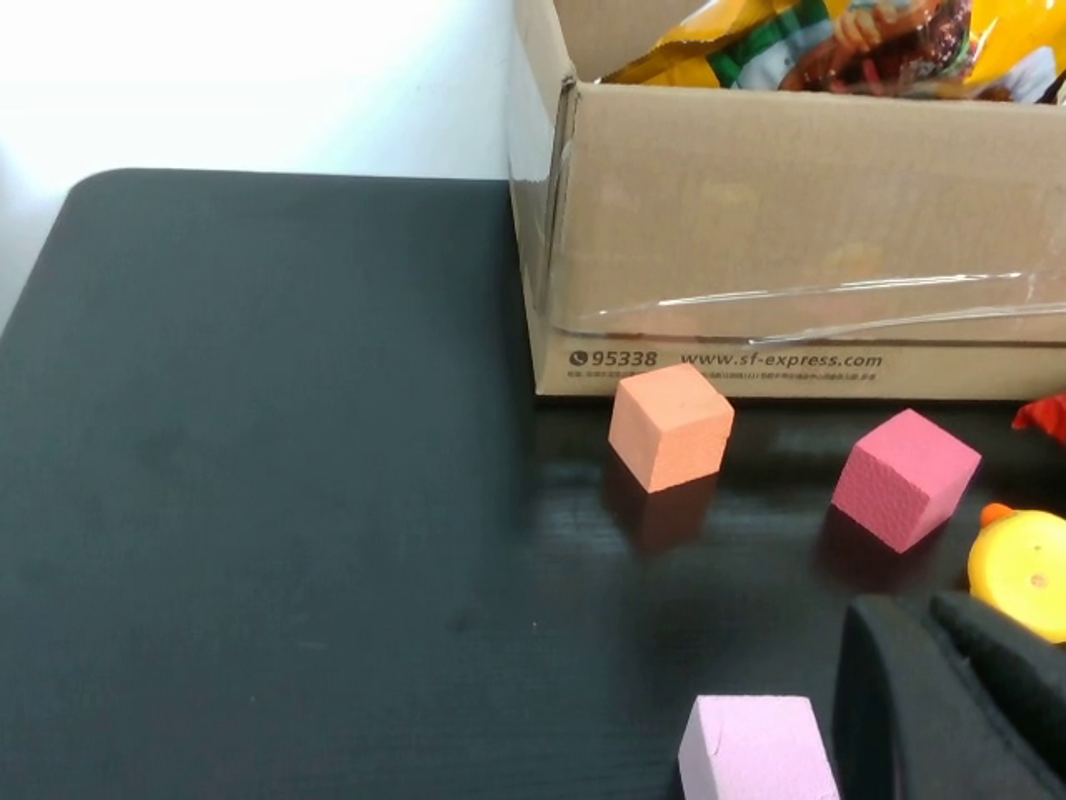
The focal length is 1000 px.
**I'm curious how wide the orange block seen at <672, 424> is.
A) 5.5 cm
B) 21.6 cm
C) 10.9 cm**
A)

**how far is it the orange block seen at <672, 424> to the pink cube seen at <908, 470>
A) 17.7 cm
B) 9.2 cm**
B)

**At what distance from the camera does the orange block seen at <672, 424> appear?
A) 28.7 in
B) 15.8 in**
B)

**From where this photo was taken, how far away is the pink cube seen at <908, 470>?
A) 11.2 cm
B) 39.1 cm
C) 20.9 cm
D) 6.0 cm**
B)

